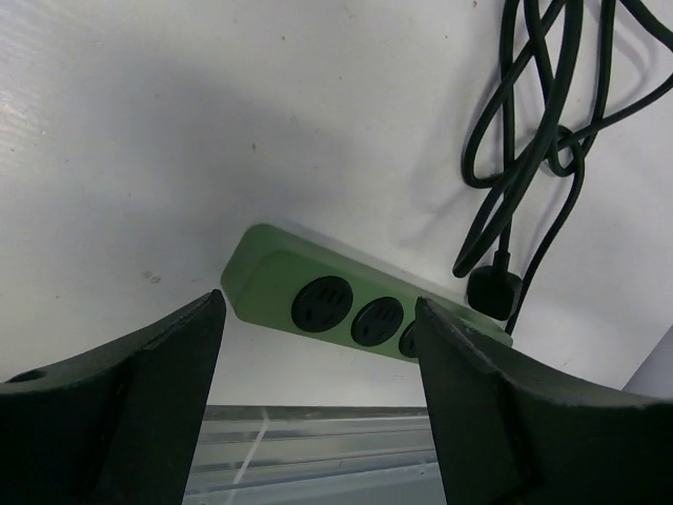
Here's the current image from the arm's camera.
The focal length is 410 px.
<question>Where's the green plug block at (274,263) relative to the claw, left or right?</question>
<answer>For the green plug block at (274,263), it's left.</answer>
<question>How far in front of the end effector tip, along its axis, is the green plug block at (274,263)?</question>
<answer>Still 4.5 cm.</answer>
